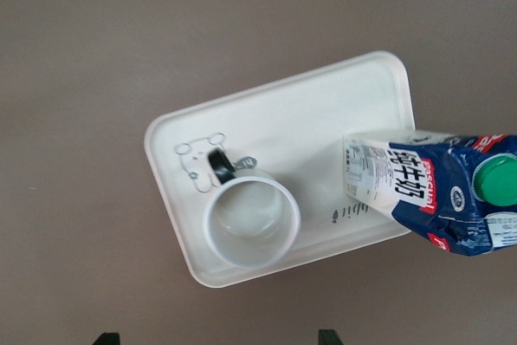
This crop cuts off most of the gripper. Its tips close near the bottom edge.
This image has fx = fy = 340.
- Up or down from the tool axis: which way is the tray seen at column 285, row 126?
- up
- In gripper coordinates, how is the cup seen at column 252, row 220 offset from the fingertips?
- right 0.022 meters, then up 0.029 meters, then forward 0.259 meters
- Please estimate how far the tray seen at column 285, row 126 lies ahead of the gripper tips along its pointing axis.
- about 0.242 meters
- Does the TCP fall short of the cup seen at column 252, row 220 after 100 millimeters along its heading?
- yes
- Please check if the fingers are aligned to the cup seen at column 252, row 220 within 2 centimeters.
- no
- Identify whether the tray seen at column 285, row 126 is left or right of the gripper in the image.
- right
